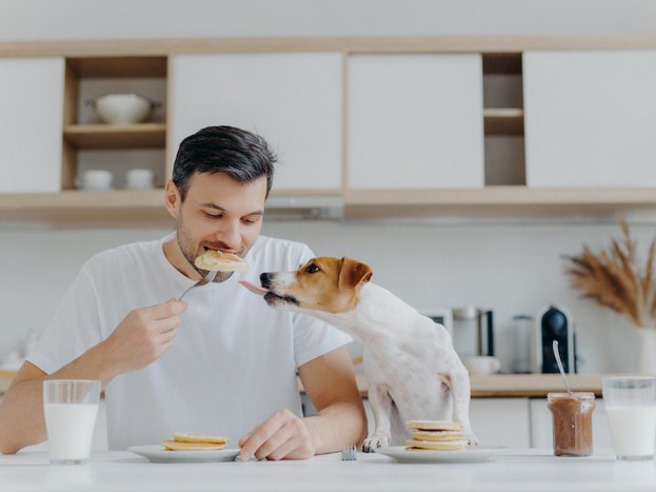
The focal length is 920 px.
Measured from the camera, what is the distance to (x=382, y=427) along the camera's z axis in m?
1.56

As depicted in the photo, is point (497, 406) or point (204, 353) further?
point (497, 406)

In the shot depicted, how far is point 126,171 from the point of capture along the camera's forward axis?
387cm

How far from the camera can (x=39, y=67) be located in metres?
3.65

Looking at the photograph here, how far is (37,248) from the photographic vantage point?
386 centimetres

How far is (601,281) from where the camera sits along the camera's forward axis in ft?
11.8

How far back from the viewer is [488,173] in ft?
12.6

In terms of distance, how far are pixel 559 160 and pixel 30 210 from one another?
2.06 metres

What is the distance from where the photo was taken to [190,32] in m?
4.00

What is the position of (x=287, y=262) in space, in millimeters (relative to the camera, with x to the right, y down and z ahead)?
(-87, 37, 1999)

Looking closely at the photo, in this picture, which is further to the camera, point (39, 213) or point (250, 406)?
point (39, 213)

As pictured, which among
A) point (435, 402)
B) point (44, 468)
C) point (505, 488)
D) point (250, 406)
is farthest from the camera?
point (250, 406)

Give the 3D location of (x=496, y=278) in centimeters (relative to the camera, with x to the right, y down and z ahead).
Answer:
(70, 13, 379)

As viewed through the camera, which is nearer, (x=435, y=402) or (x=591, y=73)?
(x=435, y=402)

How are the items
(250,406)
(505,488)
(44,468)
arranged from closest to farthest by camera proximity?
1. (505,488)
2. (44,468)
3. (250,406)

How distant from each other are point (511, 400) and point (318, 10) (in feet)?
6.15

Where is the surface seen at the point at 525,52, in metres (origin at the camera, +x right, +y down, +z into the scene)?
(0.78, -0.76, 3.59)

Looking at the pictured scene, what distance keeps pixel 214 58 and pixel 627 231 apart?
69.3 inches

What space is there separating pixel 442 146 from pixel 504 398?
0.99 meters

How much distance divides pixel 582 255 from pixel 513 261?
11.1 inches

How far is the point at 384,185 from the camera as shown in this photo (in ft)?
11.5

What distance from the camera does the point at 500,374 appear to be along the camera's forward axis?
11.1 ft

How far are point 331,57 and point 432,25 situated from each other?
598 mm
